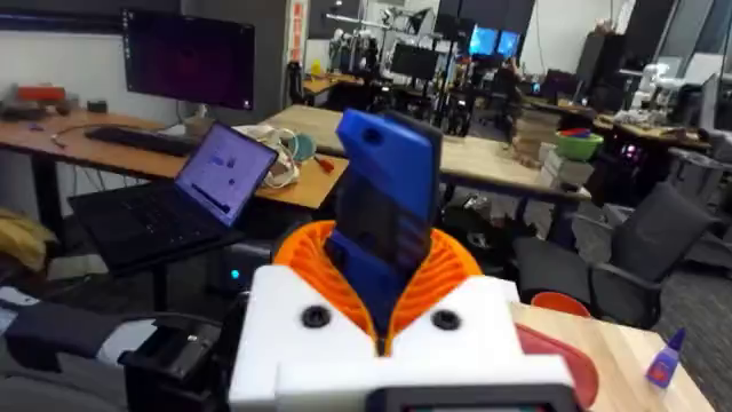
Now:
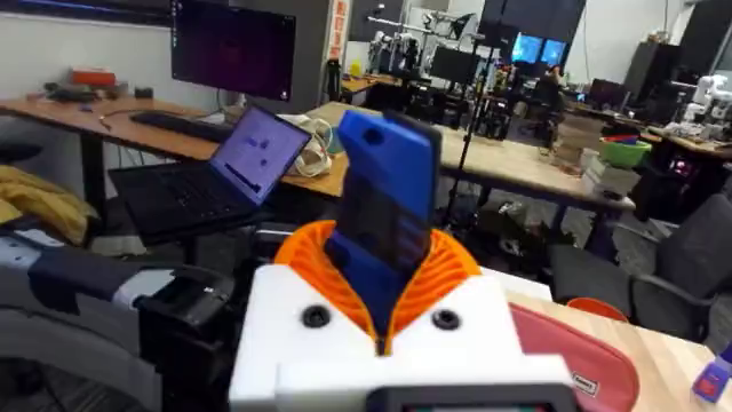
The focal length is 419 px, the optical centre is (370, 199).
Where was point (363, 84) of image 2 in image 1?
[324, 83]
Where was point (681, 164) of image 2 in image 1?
[631, 148]
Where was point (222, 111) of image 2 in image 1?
[182, 123]
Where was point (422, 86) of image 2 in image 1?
[384, 86]
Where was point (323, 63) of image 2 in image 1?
[283, 66]
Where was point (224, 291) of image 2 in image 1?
[207, 337]
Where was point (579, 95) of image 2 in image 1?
[535, 85]
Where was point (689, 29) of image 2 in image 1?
[633, 17]
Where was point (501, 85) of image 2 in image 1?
[461, 78]
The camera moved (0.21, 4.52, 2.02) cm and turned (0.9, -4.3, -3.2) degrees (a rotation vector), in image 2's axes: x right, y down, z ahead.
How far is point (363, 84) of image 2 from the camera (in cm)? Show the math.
Match in image 1: (324, 83)
Lens distortion: small
Corrected for the turn = (324, 83) rotated by (-0.9, 4.3, 3.2) degrees = (362, 89)
Disparity in y = 89 - 84 = 5 px, too small to triangulate
Depth by eye ≈ 384.5 cm
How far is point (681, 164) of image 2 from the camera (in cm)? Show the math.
Match in image 1: (631, 148)
Lens distortion: small
Corrected for the turn = (631, 148) rotated by (-0.9, 4.3, 3.2) degrees = (679, 168)
Disparity in y = 168 - 164 = 4 px, too small to triangulate
Depth by eye ≈ 353.9 cm
